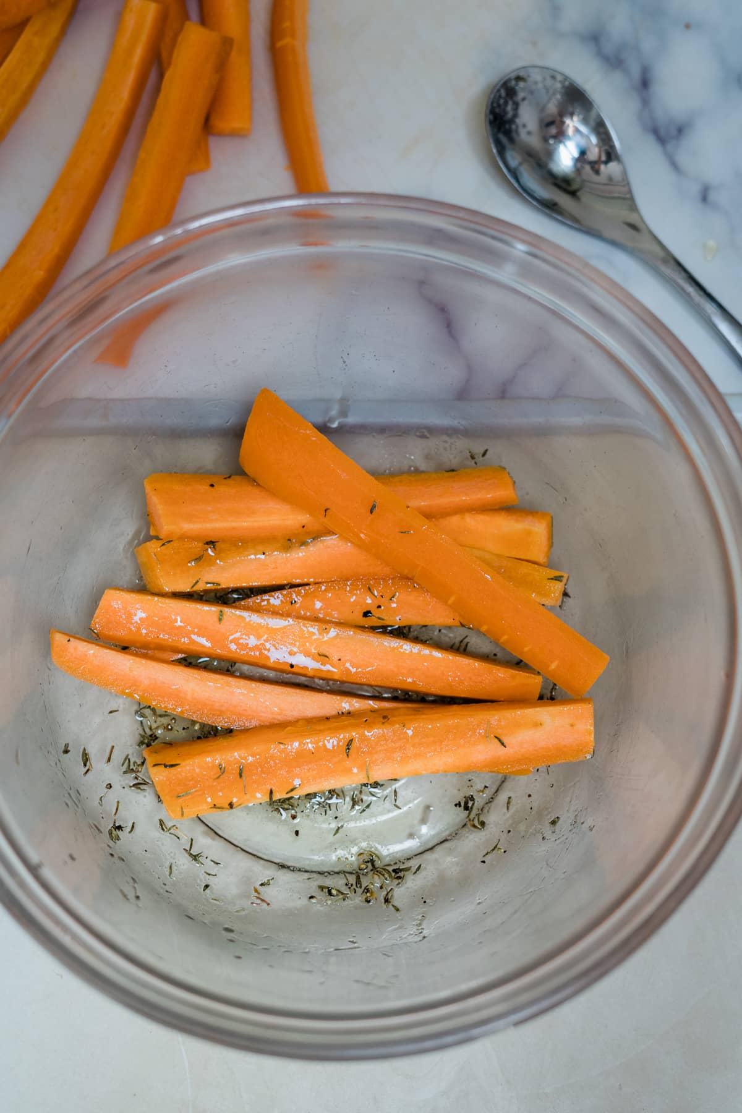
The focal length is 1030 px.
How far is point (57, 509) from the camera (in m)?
0.242
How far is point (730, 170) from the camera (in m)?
0.271
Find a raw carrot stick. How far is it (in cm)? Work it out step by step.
Location: (302, 645)
Endpoints: (98, 612), (538, 686)
Apparent size = sqrt((538 - 98)^2 + (686 - 612)^2) = 446 px
Real size ≈ 10.3 cm
Distance from the camera = focal length * real size / apparent size = 1030 * 10.3 / 446 = 23.8 cm
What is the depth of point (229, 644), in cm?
23.8
